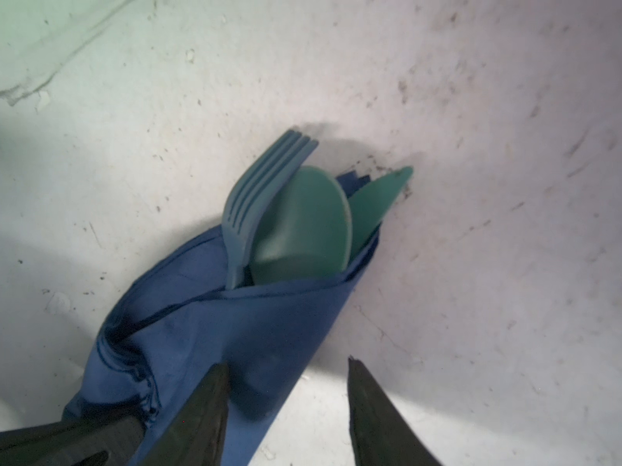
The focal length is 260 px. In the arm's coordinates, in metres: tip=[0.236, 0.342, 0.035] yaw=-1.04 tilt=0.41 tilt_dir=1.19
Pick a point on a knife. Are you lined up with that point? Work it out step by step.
Knife: at (375, 197)
Going straight down, the gripper lands at: (280, 375)
Offset right in the picture ≈ 0.030 m
Offset up in the picture ≈ 0.060 m
Picture right, in the arm's axes = (cos(yaw), sin(yaw)) = (cos(-1.04), sin(-1.04)) = (0.506, -0.862)
Picture up, in the arm's axes = (-sin(yaw), cos(yaw)) = (0.862, 0.506)
Move = offset right × picture right + offset up × picture up = 0.030 × (0.506, -0.862) + 0.060 × (0.862, 0.506) = (0.067, 0.005) m
New position = tip + move = (0.236, 0.342) + (0.067, 0.005) = (0.303, 0.347) m
Length of the move = √(0.067² + 0.005²) = 0.067 m
Lined up (within 0.02 m)? 0.067 ≥ 0.02, so no
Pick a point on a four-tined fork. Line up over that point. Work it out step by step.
Four-tined fork: at (250, 202)
Going straight down, the gripper lands at: (280, 375)
Offset right in the picture ≈ -0.011 m
Offset up in the picture ≈ 0.059 m
Picture right, in the arm's axes = (cos(yaw), sin(yaw)) = (cos(-1.04), sin(-1.04)) = (0.506, -0.862)
Picture up, in the arm's axes = (-sin(yaw), cos(yaw)) = (0.862, 0.506)
Move = offset right × picture right + offset up × picture up = -0.011 × (0.506, -0.862) + 0.059 × (0.862, 0.506) = (0.045, 0.039) m
New position = tip + move = (0.236, 0.342) + (0.045, 0.039) = (0.281, 0.381) m
Length of the move = √(0.045² + 0.039²) = 0.060 m
Already lined up (within 0.02 m)? 0.060 ≥ 0.02, so no
